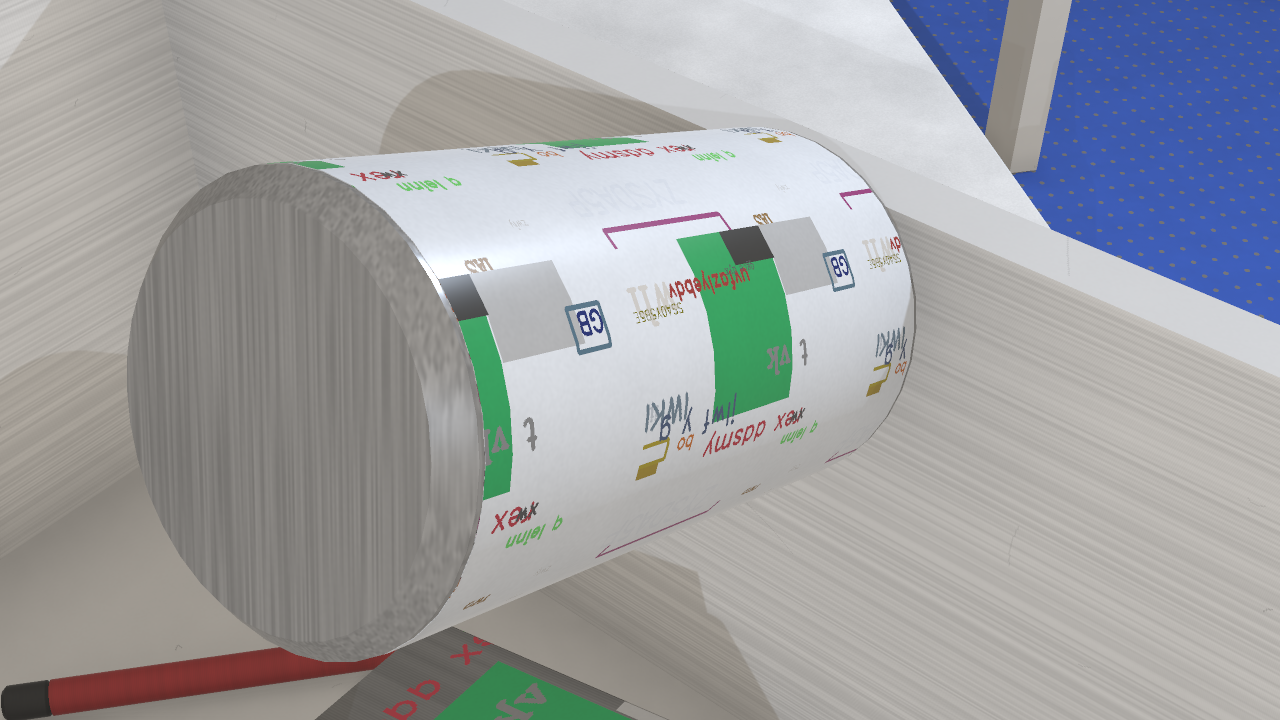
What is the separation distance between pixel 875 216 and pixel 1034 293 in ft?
0.099

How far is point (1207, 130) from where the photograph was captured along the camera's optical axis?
2205mm

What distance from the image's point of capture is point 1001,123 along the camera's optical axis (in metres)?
2.114

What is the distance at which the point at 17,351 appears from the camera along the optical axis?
415 millimetres

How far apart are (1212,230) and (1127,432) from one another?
1.871 metres

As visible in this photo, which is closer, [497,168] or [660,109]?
[497,168]

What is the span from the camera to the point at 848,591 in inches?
13.72

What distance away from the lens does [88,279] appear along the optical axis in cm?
42.4

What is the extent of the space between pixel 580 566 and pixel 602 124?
12.1 cm

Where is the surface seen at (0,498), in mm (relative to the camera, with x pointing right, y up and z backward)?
(-173, -37, -432)

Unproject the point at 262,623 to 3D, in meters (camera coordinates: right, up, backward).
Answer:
(-0.050, -0.035, -0.212)

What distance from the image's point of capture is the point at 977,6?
246.7cm

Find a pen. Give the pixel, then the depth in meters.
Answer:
(168, 682), 0.400 meters

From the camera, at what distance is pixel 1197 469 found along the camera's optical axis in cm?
27.0

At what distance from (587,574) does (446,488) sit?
228 millimetres

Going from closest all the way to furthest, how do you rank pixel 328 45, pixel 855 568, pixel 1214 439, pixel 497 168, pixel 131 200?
pixel 497 168 → pixel 1214 439 → pixel 855 568 → pixel 328 45 → pixel 131 200

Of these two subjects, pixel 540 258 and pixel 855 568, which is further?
pixel 855 568

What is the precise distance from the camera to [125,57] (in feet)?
1.321
